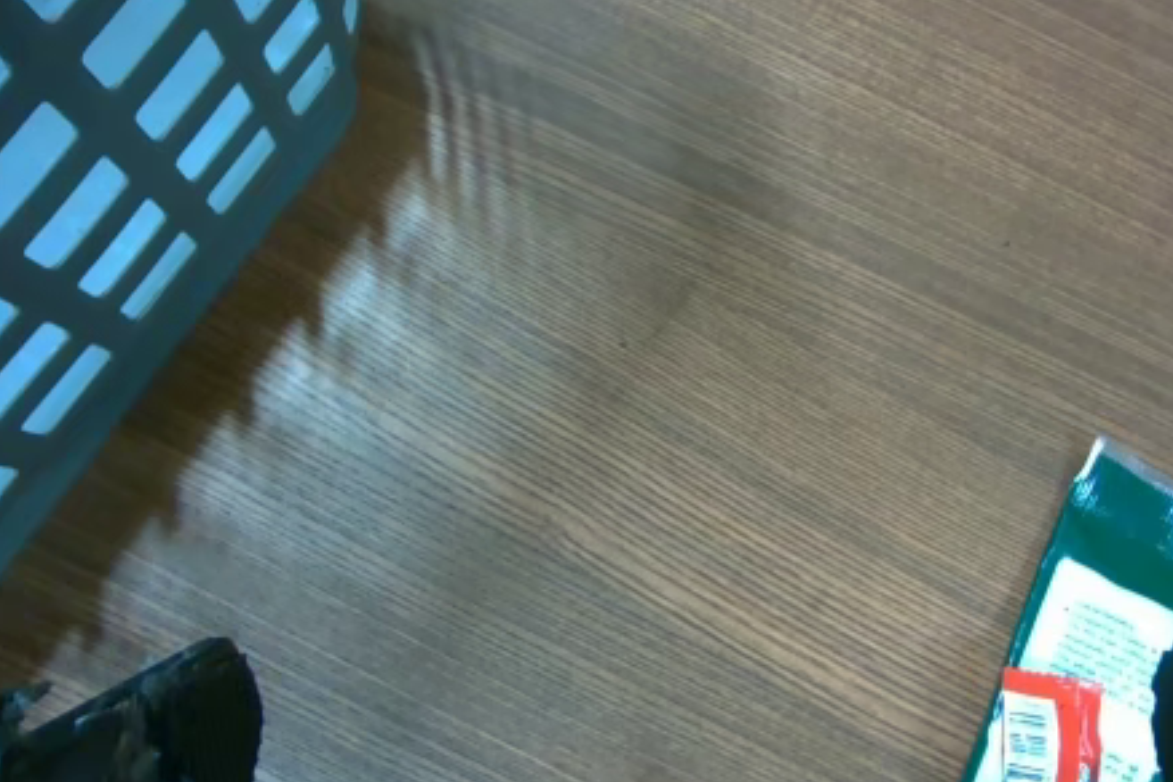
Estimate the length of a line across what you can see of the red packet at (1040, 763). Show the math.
Actual size ≈ 3.1 cm
Endpoints: (1004, 763), (1100, 764)
Size in pixels = √((1100 - 1004)² + (764 - 763)²) = 96 px
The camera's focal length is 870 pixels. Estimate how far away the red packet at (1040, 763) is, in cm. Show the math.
Distance from the camera = focal length · actual size / size in pixels = 870 · 3.1 / 96 = 28.1 cm
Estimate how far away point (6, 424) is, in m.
0.209
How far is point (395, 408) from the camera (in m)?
0.284
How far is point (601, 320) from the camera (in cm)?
29.9
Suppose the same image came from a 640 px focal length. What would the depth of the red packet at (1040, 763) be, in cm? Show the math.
Distance from the camera = focal length · actual size / size in pixels = 640 · 3.1 / 96 = 20.7 cm
